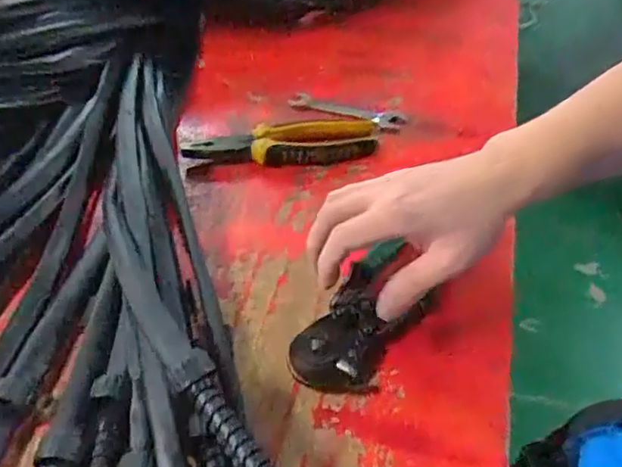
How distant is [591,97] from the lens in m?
0.478

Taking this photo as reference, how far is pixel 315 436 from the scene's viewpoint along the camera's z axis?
419mm

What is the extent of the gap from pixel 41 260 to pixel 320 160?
28.3 centimetres

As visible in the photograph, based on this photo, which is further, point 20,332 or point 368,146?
point 368,146

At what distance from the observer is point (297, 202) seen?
57.4 cm

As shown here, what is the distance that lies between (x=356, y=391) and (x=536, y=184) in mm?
202

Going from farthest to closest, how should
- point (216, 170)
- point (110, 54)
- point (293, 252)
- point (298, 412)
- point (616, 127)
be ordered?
point (110, 54)
point (216, 170)
point (293, 252)
point (616, 127)
point (298, 412)

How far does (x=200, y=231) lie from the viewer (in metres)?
0.560

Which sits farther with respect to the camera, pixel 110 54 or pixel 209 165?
pixel 110 54

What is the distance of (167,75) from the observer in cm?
71.3

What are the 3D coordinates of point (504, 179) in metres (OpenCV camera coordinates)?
(0.142, -0.040, 0.450)

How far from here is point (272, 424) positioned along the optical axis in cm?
42.1

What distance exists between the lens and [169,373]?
1.305 ft

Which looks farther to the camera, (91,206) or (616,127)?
(91,206)

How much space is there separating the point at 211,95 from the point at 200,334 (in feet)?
1.203

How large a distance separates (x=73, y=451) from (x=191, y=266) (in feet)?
0.607

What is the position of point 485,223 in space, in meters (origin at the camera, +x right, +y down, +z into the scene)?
(0.124, -0.007, 0.437)

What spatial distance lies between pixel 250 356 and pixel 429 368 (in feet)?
0.441

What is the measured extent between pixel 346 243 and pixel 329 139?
0.733 ft

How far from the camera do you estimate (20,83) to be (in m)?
0.643

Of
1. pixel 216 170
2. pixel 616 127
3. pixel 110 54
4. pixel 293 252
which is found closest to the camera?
pixel 616 127

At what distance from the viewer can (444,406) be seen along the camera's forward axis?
438mm

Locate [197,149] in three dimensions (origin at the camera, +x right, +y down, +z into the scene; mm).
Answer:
(-117, -87, 615)
